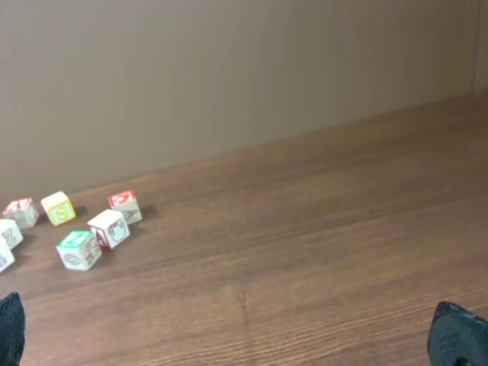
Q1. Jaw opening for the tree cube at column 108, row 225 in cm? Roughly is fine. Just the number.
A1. 3

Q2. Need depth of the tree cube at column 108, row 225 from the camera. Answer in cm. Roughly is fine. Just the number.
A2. 46

